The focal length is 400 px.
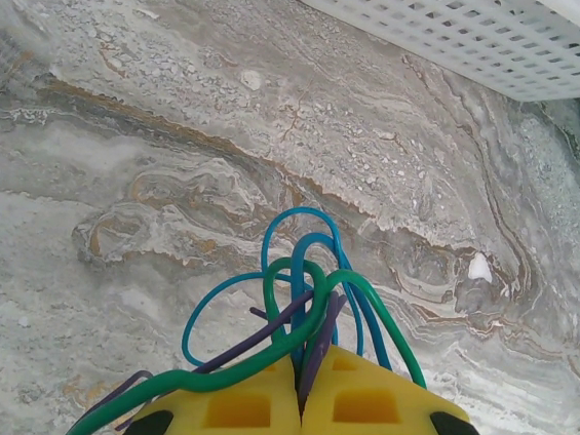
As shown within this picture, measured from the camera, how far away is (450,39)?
0.21 meters

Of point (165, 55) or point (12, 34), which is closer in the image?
point (12, 34)

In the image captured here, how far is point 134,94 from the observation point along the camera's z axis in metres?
0.17

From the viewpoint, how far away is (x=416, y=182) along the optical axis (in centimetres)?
23.6

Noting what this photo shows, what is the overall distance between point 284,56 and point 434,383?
196mm

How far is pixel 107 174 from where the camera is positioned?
0.16 meters

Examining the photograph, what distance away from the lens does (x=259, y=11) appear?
0.20m

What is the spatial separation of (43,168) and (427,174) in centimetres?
19.7

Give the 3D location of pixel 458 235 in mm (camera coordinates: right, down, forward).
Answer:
(104, 11, 246)

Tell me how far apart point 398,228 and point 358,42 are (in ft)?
0.36

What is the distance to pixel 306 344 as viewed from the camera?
0.257 ft

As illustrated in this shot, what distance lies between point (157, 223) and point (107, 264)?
2.5cm

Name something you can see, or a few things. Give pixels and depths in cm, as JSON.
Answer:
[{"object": "marbled table", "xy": [167, 126], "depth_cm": 17.7}]

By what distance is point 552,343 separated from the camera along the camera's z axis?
0.27 m

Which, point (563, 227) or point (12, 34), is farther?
point (563, 227)

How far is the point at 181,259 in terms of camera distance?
0.566 ft

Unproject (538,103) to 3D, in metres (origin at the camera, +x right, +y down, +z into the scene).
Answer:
(0.188, -0.087, 0.300)

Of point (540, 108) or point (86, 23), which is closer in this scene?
point (86, 23)
